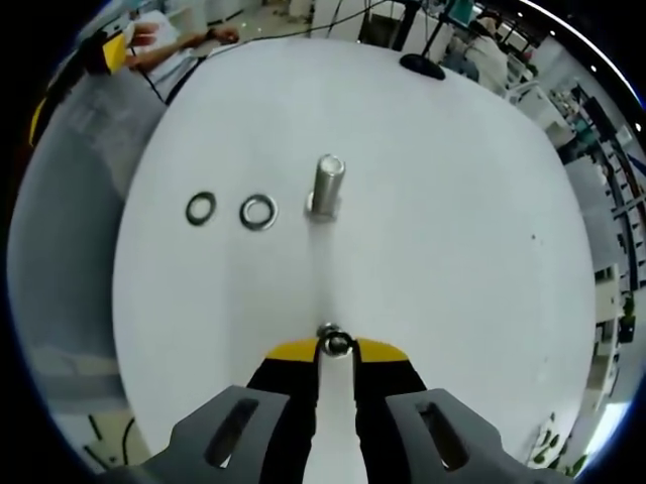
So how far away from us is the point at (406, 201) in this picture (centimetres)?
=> 20.9cm
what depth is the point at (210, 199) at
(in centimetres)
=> 18.2cm
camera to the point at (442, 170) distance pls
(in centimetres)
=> 23.1cm
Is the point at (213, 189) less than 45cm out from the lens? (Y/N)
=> Y
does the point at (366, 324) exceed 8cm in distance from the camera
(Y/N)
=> Y
